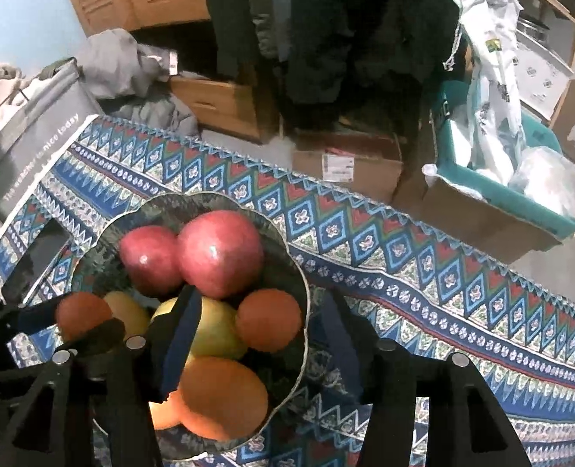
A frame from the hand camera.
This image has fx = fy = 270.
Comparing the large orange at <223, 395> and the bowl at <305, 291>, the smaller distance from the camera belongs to the large orange.
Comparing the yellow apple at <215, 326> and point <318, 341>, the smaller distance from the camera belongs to the yellow apple at <215, 326>.
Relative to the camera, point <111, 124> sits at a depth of 36.2 cm.
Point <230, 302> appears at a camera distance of 21.0 cm.
